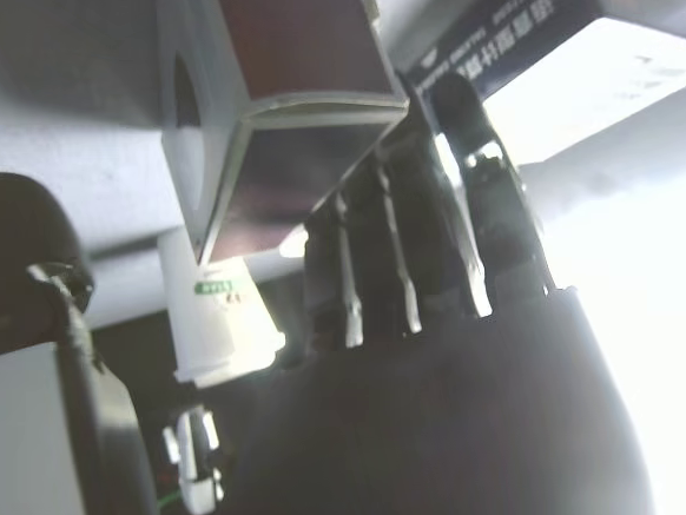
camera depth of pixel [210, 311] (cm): 28.4
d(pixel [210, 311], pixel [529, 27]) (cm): 25.0
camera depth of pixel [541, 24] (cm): 12.9
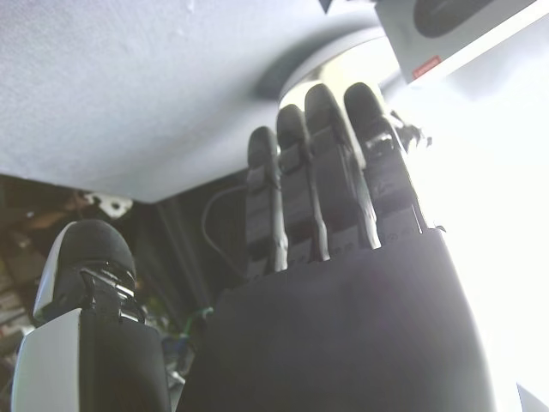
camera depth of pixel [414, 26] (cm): 18.3
